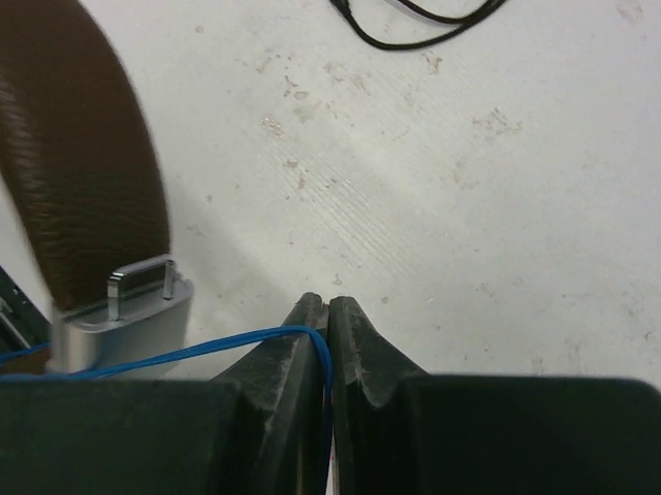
What is the distance between point (322, 118) and point (112, 261), measured point to point (centimetres)? Leave out the unit.
Answer: 26.9
what is distance between point (532, 360) and point (399, 137)
Report lengths in centimetres. Leave out the unit.
Answer: 19.2
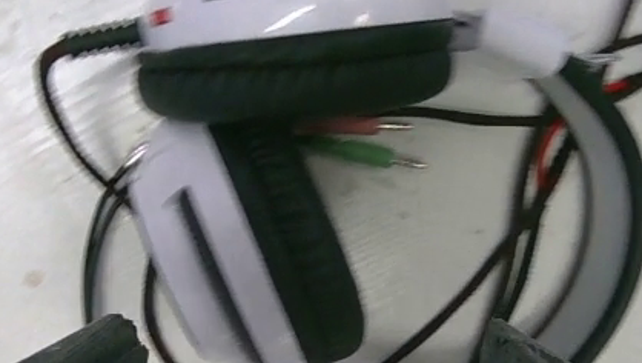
What is the distance between point (198, 213) and point (504, 159), measured point to point (centimetres)? Leave out the unit.
Answer: 15.0
what is distance between point (186, 69) and point (458, 209)
Report lengths in centimetres. Leave out the unit.
Answer: 14.6
